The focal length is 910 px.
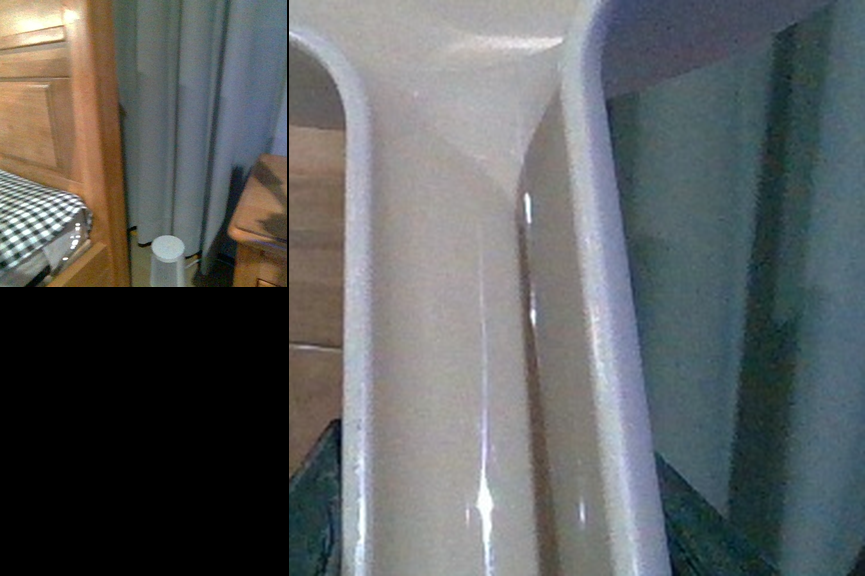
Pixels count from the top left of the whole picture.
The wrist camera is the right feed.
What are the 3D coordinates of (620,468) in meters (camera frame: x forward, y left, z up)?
(0.079, -0.003, -0.015)

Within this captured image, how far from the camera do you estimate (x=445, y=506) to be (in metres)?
0.09

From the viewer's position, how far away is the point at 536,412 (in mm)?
98

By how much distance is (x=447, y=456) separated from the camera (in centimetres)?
9.2

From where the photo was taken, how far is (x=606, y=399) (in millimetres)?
82

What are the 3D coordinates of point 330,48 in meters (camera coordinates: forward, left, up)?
(0.098, 0.027, 0.027)

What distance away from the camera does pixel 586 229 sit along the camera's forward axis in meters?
0.09

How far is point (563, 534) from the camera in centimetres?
8.9

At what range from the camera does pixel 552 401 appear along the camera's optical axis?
0.09 metres

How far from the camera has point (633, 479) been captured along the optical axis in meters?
0.08

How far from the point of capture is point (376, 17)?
7.24 inches

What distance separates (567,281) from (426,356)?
1.7 centimetres

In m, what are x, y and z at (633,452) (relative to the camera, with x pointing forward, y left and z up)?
(0.080, -0.005, -0.014)
